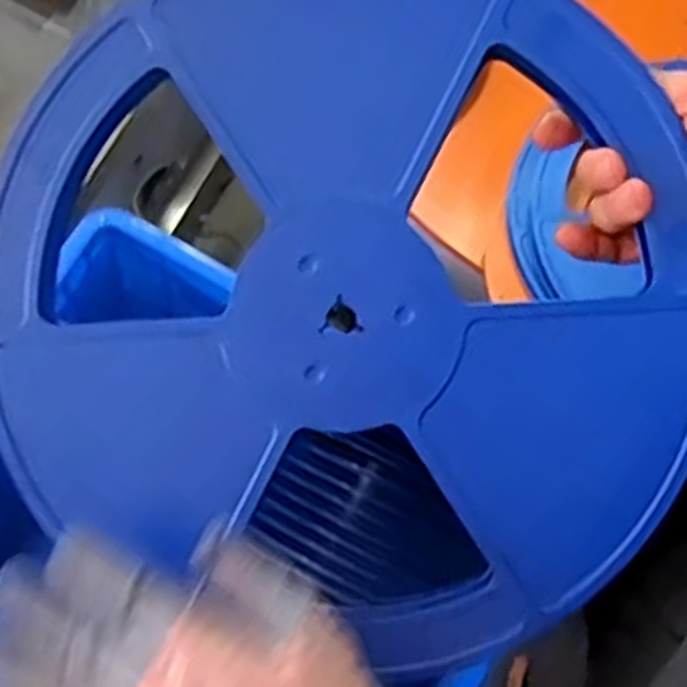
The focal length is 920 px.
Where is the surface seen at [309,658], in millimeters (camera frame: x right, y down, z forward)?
(-13, 119, 341)

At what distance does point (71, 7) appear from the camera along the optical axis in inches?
41.09

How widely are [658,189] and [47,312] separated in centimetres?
27.3

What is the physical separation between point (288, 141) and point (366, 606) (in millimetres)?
209

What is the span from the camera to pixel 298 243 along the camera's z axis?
1.330 feet

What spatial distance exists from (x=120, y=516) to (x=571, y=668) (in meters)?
0.23

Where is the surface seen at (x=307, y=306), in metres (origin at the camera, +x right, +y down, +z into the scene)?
(-0.016, -0.016, 0.406)

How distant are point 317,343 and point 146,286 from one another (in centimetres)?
63.5

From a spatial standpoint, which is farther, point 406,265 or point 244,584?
point 406,265

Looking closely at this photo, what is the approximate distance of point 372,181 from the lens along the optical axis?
1.321 feet

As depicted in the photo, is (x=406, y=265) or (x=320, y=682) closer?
(x=320, y=682)

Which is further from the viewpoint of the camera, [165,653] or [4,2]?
[4,2]

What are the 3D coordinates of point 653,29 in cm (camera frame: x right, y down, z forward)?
(34.5, -34.7, 103.1)

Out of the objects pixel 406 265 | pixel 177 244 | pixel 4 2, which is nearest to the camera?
pixel 406 265

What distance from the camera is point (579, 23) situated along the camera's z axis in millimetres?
388

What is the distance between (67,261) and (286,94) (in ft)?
1.96

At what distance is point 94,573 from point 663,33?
917mm

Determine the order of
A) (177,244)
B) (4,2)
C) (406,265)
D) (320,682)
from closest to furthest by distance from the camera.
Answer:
(320,682) → (406,265) → (177,244) → (4,2)

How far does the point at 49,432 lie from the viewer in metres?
0.42

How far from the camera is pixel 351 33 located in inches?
15.77

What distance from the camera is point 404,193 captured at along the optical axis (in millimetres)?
401

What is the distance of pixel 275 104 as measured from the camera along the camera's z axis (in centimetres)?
40.4

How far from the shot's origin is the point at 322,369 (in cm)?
40.5
